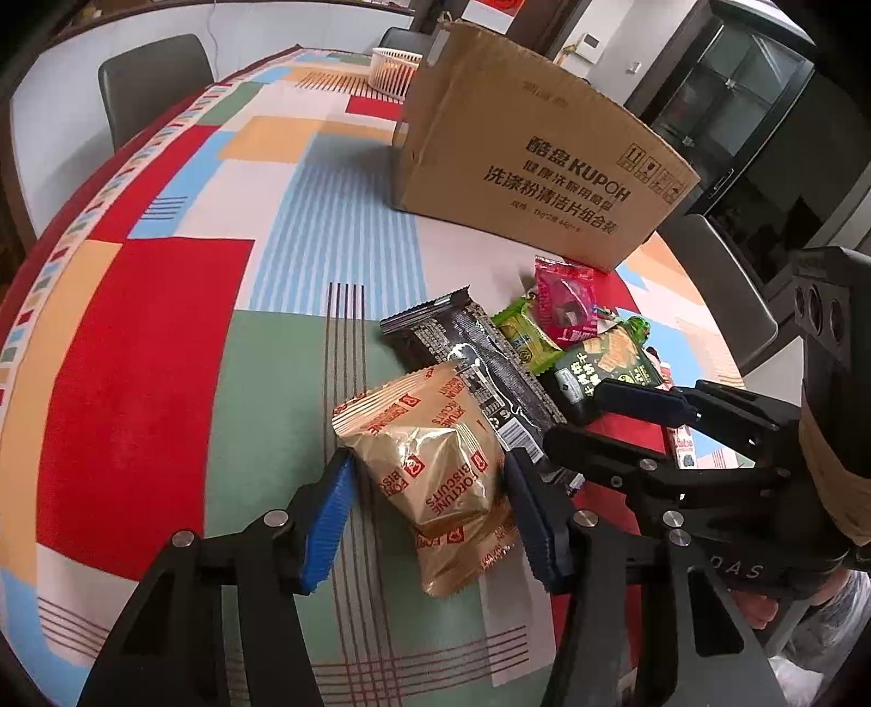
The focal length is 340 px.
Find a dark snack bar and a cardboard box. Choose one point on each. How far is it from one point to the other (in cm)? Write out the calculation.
Dark snack bar: at (449, 327), depth ~ 16.4 cm
Cardboard box: at (509, 146), depth ~ 17.9 cm
Difference across the image ~ 13.3 cm
Depth difference = 17.9 - 16.4 = 1.5 cm
Straight-line distance = sqrt(difference across the image**2 + depth difference**2) = sqrt(13.3**2 + 1.5**2) = 13.4 cm
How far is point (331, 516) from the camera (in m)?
0.084
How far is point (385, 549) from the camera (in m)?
0.117
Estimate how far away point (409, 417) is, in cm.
11.1
